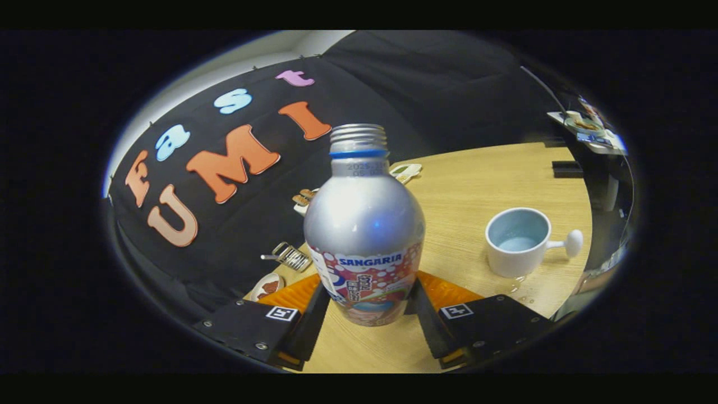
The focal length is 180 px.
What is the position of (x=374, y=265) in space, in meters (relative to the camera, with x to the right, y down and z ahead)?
(0.004, 0.031, 0.076)

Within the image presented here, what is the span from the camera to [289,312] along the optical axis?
2.60 inches

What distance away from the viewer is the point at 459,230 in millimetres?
268

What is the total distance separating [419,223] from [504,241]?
0.609ft

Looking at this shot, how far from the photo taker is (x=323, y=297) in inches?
4.07

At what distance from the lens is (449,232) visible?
0.911 ft

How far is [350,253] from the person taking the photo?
0.239 feet

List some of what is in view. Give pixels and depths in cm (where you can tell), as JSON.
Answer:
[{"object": "wooden table", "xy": [477, 179]}, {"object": "white cup", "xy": [519, 241]}, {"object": "small dish", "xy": [268, 287]}, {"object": "silver aluminium bottle", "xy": [363, 218], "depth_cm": 7.2}]

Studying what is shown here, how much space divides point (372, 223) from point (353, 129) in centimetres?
4.8

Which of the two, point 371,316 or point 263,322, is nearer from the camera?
point 263,322

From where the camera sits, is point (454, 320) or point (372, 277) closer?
point (454, 320)

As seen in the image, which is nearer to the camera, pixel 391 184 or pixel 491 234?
pixel 391 184

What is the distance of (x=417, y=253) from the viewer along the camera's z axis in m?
0.086

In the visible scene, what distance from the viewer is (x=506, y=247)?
167mm

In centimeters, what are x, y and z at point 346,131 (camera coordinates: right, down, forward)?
(-0.8, -3.8, 7.5)

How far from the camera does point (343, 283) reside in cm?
8.4

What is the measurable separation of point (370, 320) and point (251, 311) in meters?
0.081
